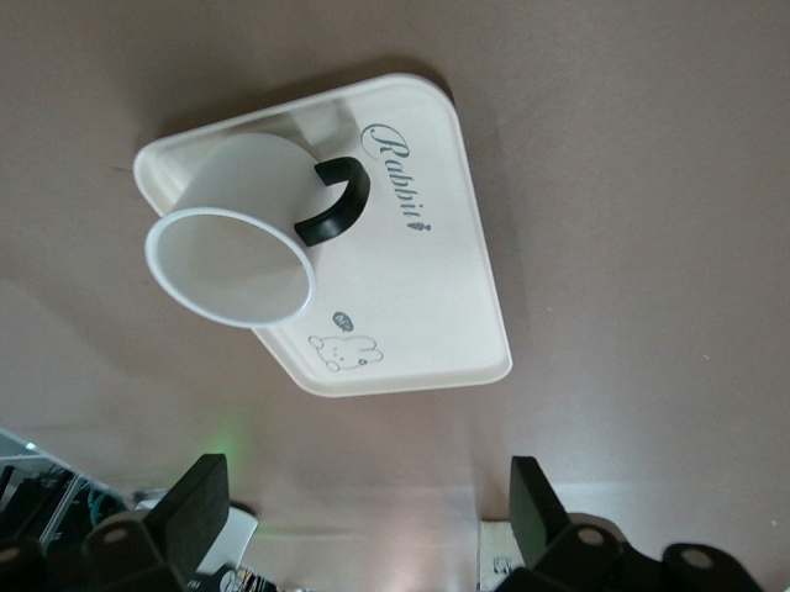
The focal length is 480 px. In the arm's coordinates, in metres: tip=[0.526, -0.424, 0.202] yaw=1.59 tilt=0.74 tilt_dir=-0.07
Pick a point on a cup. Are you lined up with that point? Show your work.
Cup: pixel (233, 246)
Where the gripper would land if it went straight down: (404, 162)
Gap right in the picture ≈ -0.115 m
Gap up in the picture ≈ -0.048 m
Picture right, in the arm's axes = (cos(yaw), sin(yaw)) = (cos(1.59), sin(1.59)) = (-0.019, 1.000)
Picture up, in the arm's axes = (-sin(yaw), cos(yaw)) = (-1.000, -0.019)
Move = gap right × picture right + gap up × picture up = -0.115 × (-0.019, 1.000) + (-0.048) × (-1.000, -0.019) = (0.050, -0.114) m
Goal = tip + move = (0.526, -0.424) + (0.050, -0.114) = (0.576, -0.538) m
Distance to move = √(0.050² + (-0.114)²) = 0.124 m
Lined up (within 0.02 m)? 0.124 ≥ 0.02, so no
